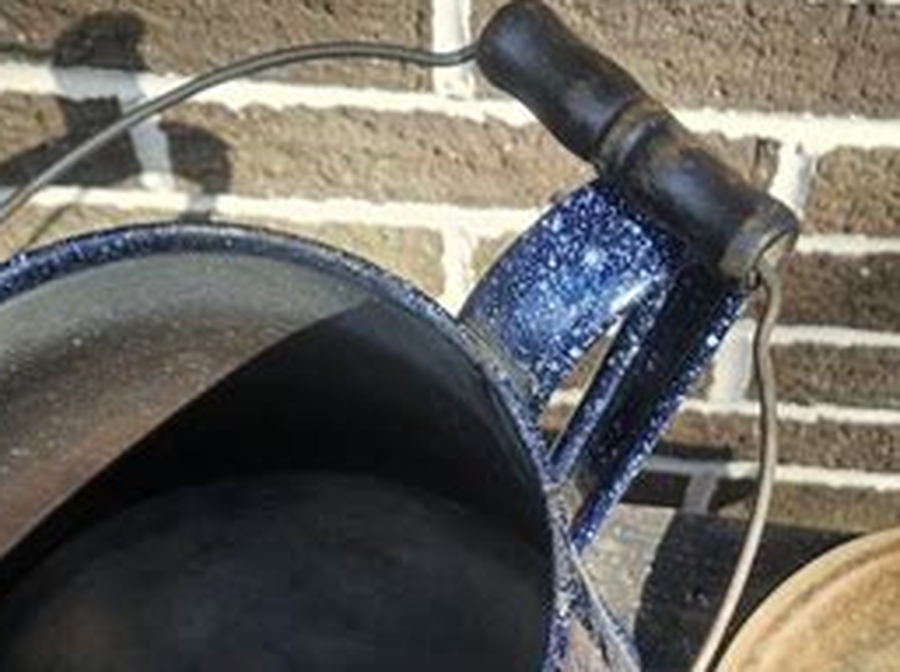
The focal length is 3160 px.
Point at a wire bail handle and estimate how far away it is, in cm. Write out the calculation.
Position in the image: (618, 159)
Endpoints: (316, 47), (765, 523)
Span in pixels = sqrt((765 - 316)^2 + (523 - 47)^2) = 654 px
Actual span ≈ 15.5 cm
Distance = focal length * actual span / span in pixels = 3160 * 15.5 / 654 = 74.9 cm
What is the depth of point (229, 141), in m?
0.935
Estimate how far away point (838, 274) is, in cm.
96.1
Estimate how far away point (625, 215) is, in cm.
75.7
